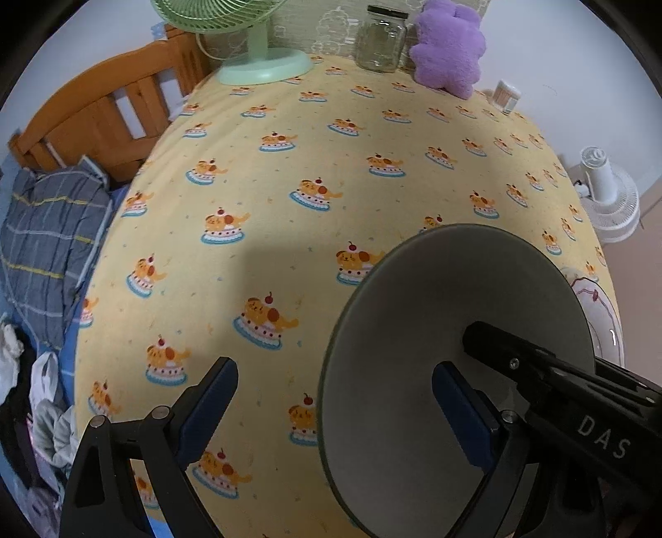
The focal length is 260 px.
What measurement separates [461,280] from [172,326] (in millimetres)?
188

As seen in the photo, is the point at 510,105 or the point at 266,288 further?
the point at 510,105

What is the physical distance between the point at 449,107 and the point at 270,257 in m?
0.388

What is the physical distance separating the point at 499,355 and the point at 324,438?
87 millimetres

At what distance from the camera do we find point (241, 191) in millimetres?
206

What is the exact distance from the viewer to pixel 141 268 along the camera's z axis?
17.1 cm

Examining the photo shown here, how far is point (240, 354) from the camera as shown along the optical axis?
0.525 ft

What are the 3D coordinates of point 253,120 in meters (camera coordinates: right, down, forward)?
(-0.096, -0.202, 0.246)

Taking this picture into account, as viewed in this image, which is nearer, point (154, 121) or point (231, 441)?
point (231, 441)

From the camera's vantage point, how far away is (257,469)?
0.133m

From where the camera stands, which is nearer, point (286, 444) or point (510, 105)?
point (286, 444)

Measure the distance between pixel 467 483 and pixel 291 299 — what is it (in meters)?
0.160

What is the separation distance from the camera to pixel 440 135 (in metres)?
0.271

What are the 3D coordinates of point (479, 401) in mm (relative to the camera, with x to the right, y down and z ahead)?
(54, 41, 76)

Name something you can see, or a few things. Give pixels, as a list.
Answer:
- purple plush toy (448,45)
- clear glass jar (381,39)
- top bowl (413,331)

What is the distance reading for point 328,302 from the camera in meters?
0.179

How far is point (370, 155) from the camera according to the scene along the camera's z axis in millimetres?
237

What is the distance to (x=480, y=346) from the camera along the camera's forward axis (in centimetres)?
11.0
